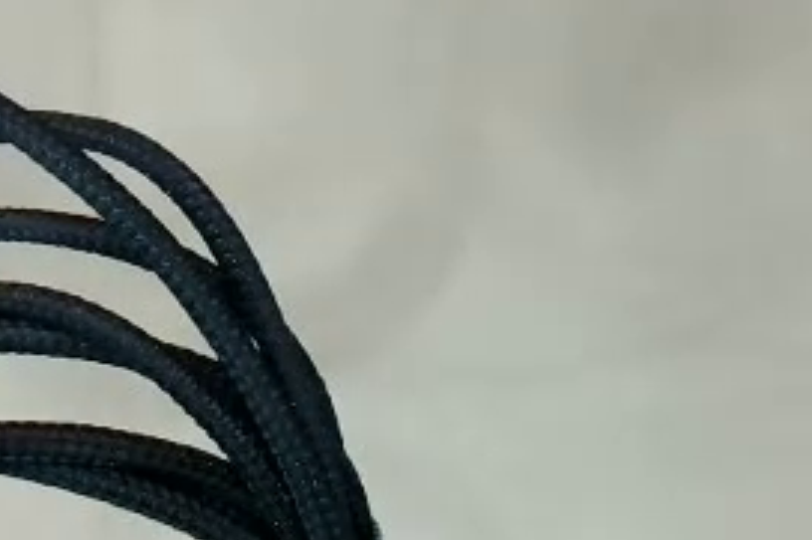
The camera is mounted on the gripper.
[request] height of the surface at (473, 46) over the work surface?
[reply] 0.0cm.
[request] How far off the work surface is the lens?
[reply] 26.8cm.
